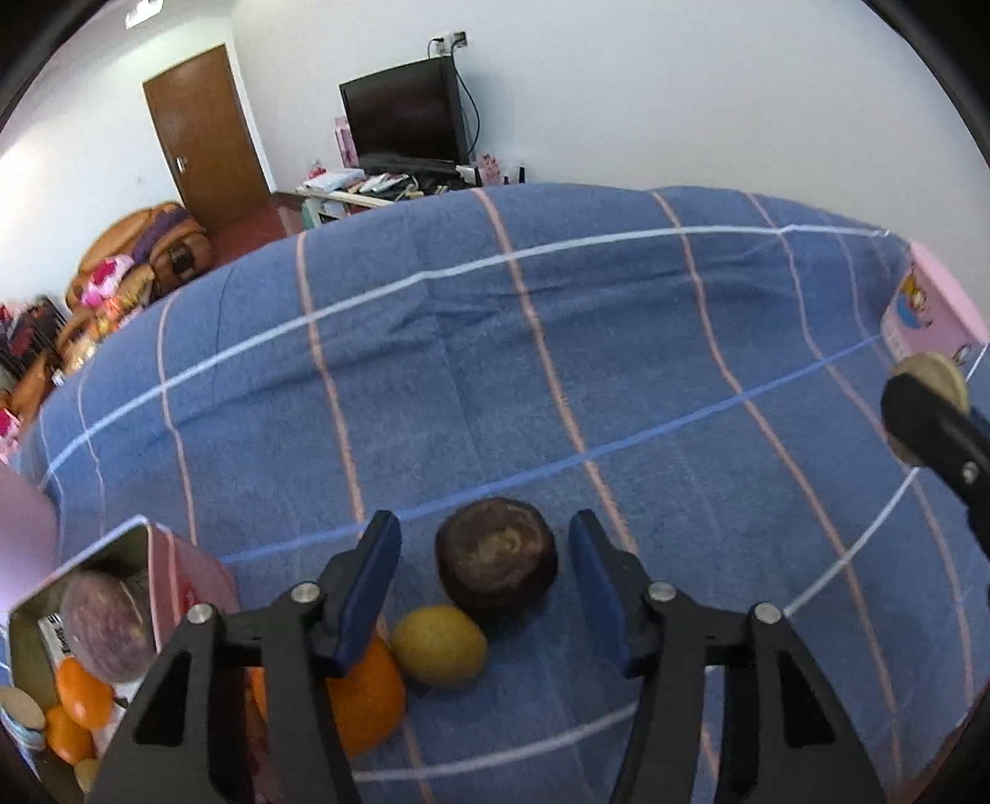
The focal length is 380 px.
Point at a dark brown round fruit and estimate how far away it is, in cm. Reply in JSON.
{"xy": [496, 551], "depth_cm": 10.1}
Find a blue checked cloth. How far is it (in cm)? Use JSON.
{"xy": [672, 361], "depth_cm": 15.9}
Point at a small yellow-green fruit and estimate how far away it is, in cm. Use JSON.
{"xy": [438, 645], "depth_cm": 9.0}
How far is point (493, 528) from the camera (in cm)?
10.5
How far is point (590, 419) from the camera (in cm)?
15.0
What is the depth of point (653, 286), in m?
0.156
